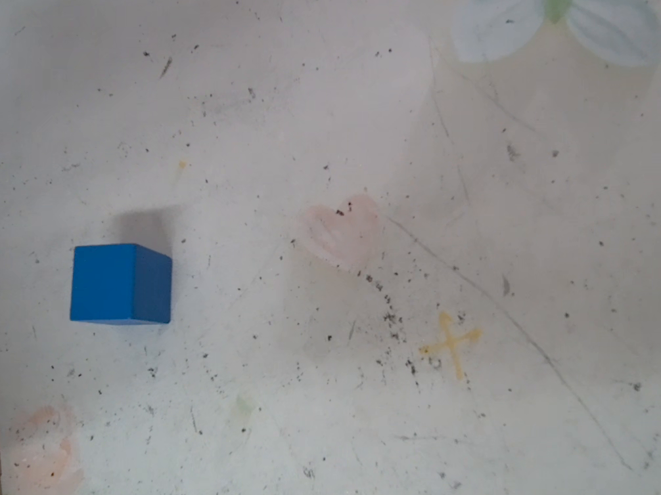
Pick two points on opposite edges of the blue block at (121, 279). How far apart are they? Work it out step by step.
Physical span ≈ 3.1 cm
Opposite edges: (120, 324), (122, 244)
Span in pixels = √((122 - 120)² + (324 - 244)²) = 80 px
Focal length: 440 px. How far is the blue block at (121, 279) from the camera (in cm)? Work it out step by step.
Depth = focal length · physical span / span in pixels = 440 · 3.1 / 80 = 17.1 cm
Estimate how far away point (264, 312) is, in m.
0.20
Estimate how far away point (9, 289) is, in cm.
22.7
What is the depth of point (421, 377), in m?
0.19
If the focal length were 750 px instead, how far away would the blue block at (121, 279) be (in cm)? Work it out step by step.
Depth = focal length · physical span / span in pixels = 750 · 3.1 / 80 = 29.1 cm
